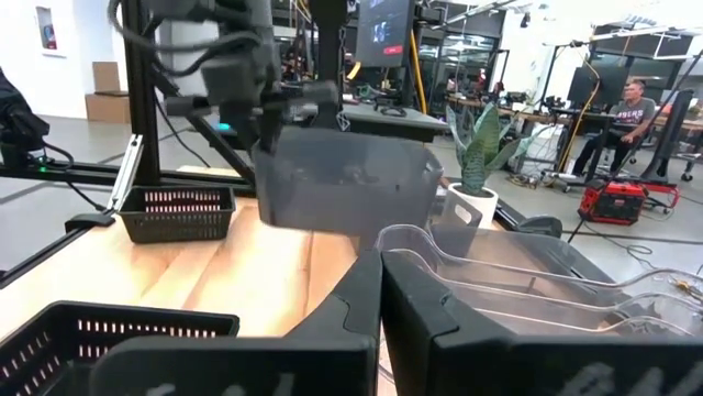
Q: Out of the spot at pixel 634,212 and the monitor at 383,25, which is closer in?
A: monitor at 383,25
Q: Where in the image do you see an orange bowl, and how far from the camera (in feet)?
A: Not in view.
